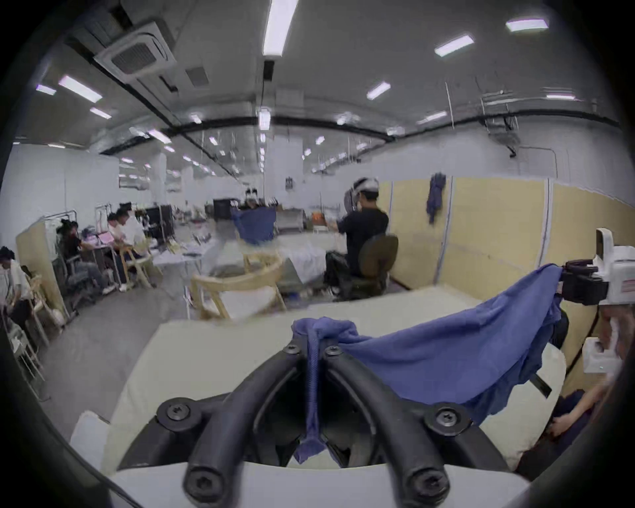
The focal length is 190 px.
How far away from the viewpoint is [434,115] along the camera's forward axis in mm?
4910

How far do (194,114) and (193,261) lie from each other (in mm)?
6537

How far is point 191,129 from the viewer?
4.104 m

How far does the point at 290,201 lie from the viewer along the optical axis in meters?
6.280

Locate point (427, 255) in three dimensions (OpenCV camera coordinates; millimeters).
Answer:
(1209, 6, 1857)

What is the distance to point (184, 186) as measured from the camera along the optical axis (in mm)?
6230

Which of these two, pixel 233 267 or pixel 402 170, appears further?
pixel 402 170

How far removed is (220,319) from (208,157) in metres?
8.091

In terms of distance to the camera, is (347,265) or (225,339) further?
(347,265)

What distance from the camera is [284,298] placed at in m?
2.058

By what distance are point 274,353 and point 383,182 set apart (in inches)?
104.45

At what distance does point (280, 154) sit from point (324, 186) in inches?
93.39

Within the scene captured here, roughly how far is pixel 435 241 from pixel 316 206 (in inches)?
244.90

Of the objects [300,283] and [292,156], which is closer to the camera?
[300,283]

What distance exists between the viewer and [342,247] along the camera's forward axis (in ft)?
7.006

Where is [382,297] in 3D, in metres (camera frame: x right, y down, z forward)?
(0.415, 0.273, 1.145)

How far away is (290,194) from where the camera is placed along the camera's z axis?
20.438 feet

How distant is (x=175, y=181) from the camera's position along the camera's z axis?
234.31 inches

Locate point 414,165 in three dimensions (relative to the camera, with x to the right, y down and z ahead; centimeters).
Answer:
(384.4, -354.7, 629.5)

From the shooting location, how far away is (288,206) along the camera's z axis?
6.286 m

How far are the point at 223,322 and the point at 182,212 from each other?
25.990 feet

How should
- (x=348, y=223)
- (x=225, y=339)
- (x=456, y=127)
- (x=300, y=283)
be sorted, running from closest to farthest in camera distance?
(x=225, y=339)
(x=348, y=223)
(x=300, y=283)
(x=456, y=127)

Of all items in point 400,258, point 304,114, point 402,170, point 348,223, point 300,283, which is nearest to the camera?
point 348,223
